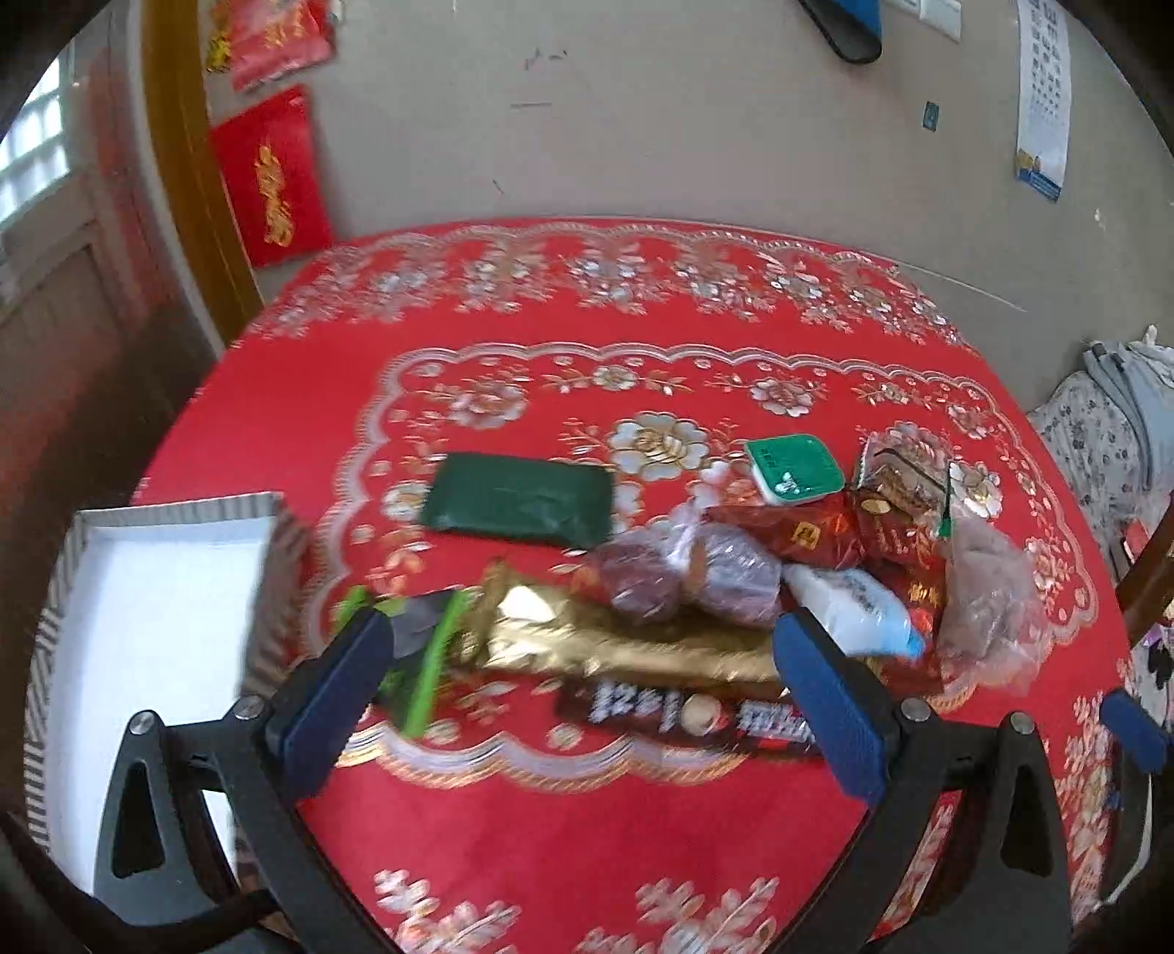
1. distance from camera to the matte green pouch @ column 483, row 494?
Around 8.8 in
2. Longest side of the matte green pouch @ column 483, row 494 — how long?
Around 3.7 in
